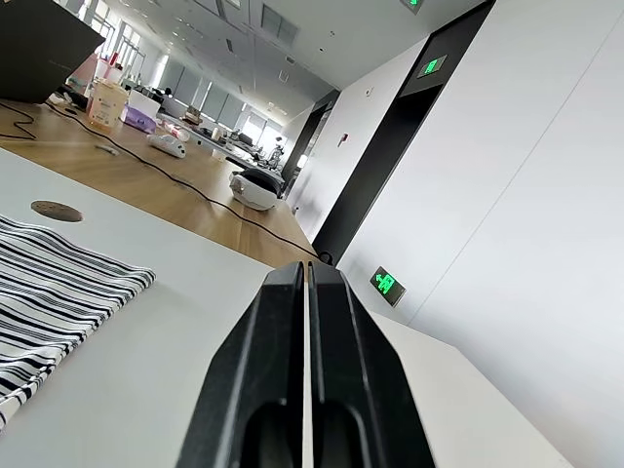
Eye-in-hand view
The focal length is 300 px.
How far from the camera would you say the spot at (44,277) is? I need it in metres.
0.237
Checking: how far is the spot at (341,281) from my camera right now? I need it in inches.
3.2
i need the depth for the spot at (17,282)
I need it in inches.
8.6
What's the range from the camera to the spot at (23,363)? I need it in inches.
6.5
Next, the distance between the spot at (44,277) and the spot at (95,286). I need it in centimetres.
3.5
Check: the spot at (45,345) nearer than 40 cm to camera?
Yes.
